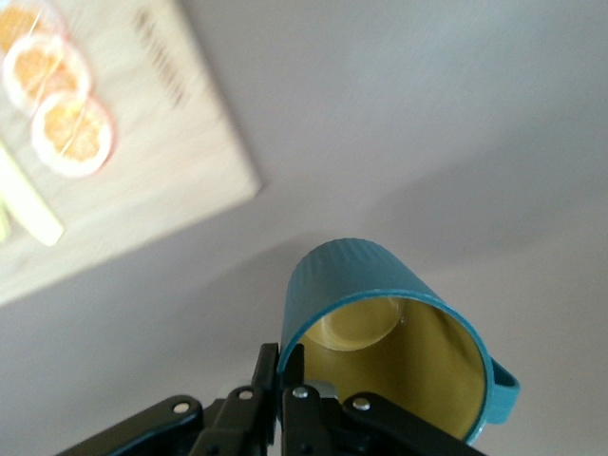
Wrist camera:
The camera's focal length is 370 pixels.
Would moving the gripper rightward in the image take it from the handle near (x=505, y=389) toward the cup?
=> No.
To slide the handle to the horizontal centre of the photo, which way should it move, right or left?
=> Left.
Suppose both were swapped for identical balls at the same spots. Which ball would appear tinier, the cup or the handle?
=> The cup.
